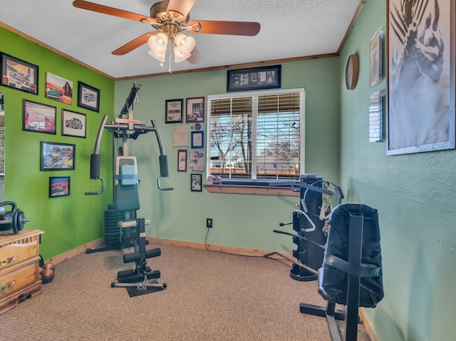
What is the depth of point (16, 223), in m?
2.16
